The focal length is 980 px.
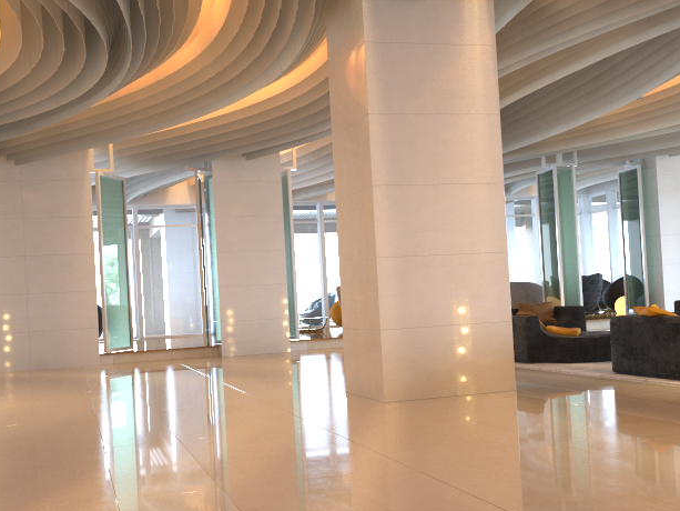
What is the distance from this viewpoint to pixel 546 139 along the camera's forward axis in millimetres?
18541

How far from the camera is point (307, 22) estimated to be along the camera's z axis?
9.61m

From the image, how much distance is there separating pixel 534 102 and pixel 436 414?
972 cm

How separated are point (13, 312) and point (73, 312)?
0.97m

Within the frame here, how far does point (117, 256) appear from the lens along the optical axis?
18.1 metres

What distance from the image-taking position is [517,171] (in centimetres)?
2215

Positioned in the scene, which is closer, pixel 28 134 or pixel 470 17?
pixel 470 17

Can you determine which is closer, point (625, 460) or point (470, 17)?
point (625, 460)

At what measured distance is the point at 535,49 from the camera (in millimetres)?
10813

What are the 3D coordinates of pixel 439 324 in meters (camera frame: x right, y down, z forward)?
(0.88, 0.61, 8.61)

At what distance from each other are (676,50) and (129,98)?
7.43m

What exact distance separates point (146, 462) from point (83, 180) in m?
12.3

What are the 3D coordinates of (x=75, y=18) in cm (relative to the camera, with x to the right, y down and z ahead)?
(-244, -220, 935)

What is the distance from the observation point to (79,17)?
9535mm

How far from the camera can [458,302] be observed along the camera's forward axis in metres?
8.68

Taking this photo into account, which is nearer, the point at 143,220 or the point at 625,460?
the point at 625,460

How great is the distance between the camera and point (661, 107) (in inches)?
632

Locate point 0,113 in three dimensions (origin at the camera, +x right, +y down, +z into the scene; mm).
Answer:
(-4467, -1861, 13303)

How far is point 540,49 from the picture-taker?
10711mm

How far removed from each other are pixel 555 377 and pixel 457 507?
596 cm

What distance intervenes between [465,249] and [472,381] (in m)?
1.17

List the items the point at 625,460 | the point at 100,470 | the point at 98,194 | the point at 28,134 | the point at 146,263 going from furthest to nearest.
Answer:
the point at 146,263
the point at 98,194
the point at 28,134
the point at 100,470
the point at 625,460

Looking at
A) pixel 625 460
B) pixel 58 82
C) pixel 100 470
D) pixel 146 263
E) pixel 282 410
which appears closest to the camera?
pixel 625 460
